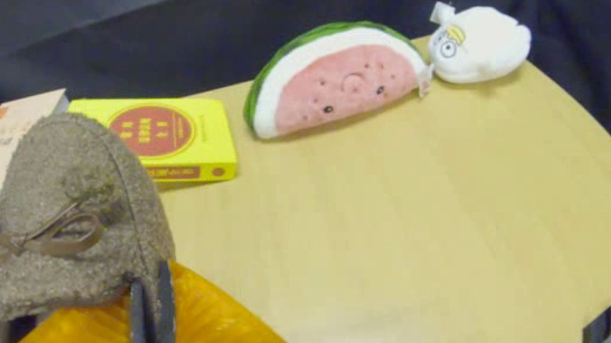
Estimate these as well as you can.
more remote of the spot at (x=252, y=300) and the spot at (x=243, y=27) ... The spot at (x=243, y=27)
the spot at (x=434, y=69) distance from viewpoint ... 26.2 inches
the spot at (x=313, y=126) depth value ... 23.5 inches
the spot at (x=1, y=146) depth from viewpoint ... 18.6 inches
